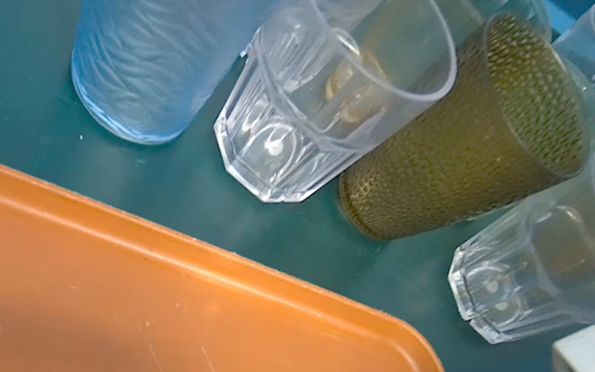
**Question:** How far is the spot at pixel (216, 314) from me, looking through this camera?
**Answer:** 22.4 cm.

**Question:** Which lies at the greater depth: the spot at pixel (87, 295) or the spot at pixel (451, 370)?
**Answer:** The spot at pixel (451, 370).

**Question:** Find the distance between the spot at pixel (87, 295) and the spot at pixel (216, 314).
**Answer:** 5.9 cm.

